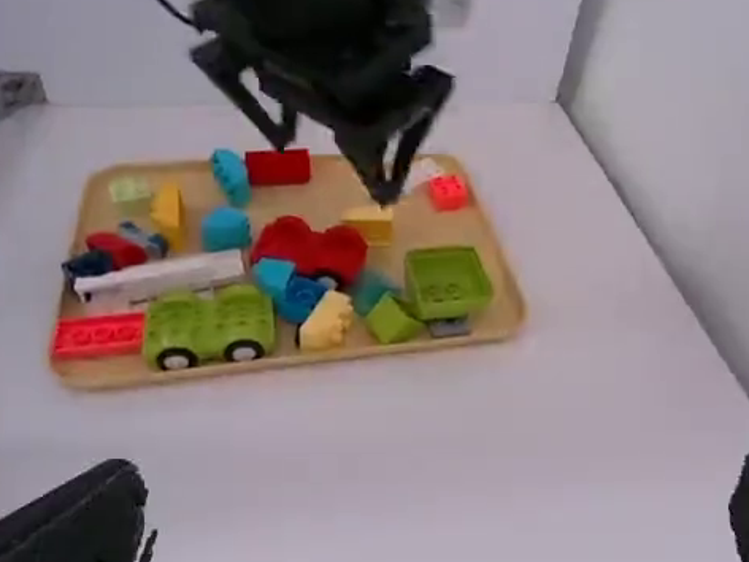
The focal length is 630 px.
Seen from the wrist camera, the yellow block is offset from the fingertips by 91 mm left.
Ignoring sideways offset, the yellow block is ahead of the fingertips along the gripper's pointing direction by 346 mm.
